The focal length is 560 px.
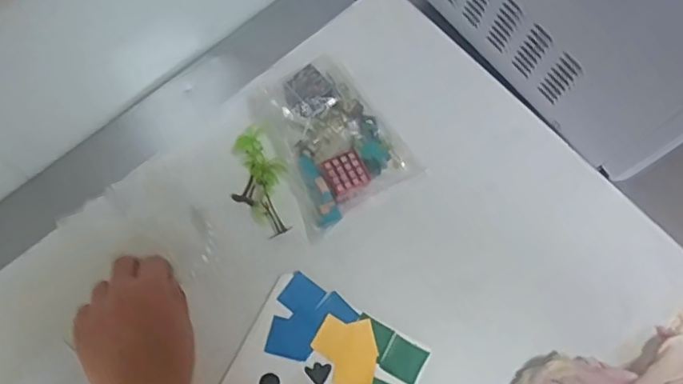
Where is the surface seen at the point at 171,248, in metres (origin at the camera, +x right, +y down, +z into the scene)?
(-0.167, 0.055, 0.550)

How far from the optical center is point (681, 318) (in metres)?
0.565

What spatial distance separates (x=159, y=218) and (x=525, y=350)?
380mm

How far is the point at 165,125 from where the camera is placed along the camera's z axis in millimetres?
704

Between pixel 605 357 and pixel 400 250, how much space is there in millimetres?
225

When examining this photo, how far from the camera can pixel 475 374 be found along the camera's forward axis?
21.15 inches

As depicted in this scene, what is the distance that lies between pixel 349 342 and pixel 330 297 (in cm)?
4.7

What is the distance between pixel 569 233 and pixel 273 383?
0.341 m

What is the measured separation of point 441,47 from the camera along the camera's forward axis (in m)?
0.658

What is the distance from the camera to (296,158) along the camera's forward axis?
0.585 meters

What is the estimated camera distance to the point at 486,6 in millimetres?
593

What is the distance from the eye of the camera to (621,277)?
0.578 meters

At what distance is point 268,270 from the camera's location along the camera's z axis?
0.564m

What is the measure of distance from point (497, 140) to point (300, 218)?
235mm

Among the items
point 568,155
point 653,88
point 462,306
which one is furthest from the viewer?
point 568,155

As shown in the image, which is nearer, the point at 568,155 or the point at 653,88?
the point at 653,88

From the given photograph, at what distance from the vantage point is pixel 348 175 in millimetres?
557

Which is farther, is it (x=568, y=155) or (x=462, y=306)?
(x=568, y=155)

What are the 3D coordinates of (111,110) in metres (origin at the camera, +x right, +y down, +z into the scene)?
(-0.278, -0.099, 0.676)

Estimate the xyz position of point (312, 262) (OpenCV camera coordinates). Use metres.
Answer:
(-0.029, 0.071, 0.564)

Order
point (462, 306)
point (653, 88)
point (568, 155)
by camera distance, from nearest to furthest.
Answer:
point (653, 88)
point (462, 306)
point (568, 155)

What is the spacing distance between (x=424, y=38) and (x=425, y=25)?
2.2 centimetres

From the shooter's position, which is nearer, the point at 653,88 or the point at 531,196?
the point at 653,88
